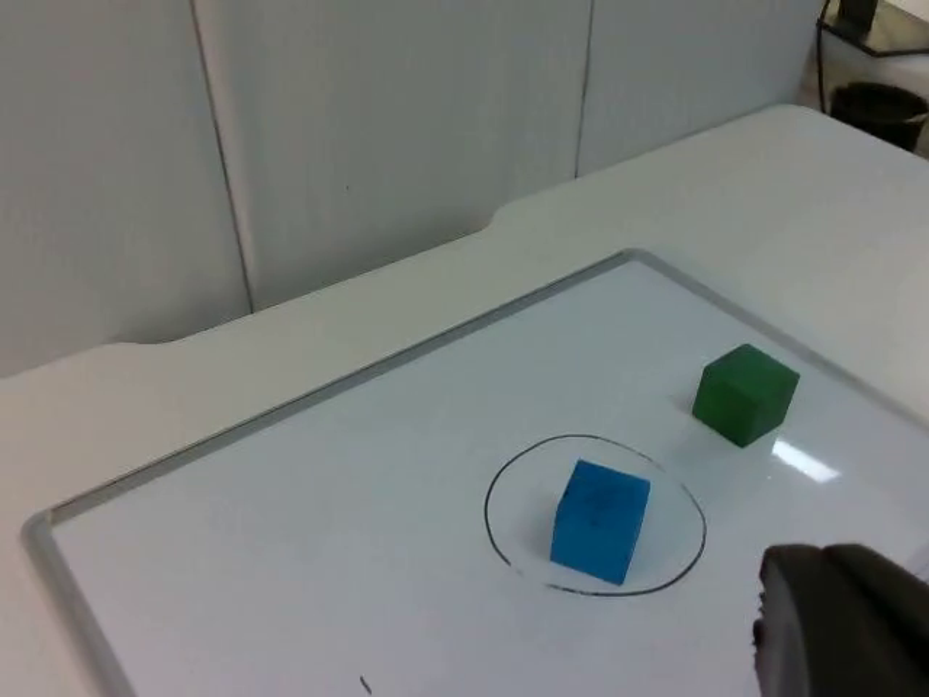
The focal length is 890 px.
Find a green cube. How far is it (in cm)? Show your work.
Position in the image: (743, 394)
Edge pixels: (702, 371), (784, 418)
Span in the image = √((784 - 702)² + (418 - 371)²) = 95 px
True span ≈ 7.3 cm
Depth = focal length × true span / span in the image = 890 × 7.3 / 95 = 68.4 cm
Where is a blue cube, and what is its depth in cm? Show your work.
Position in the image: (598, 520)
Edge pixels: (581, 571), (615, 471)
Span in the image = √((615 - 581)² + (571 - 471)²) = 106 px
True span ≈ 6.7 cm
Depth = focal length × true span / span in the image = 890 × 6.7 / 106 = 56.3 cm
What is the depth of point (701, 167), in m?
1.016
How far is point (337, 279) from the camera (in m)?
0.872
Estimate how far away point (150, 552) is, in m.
0.572
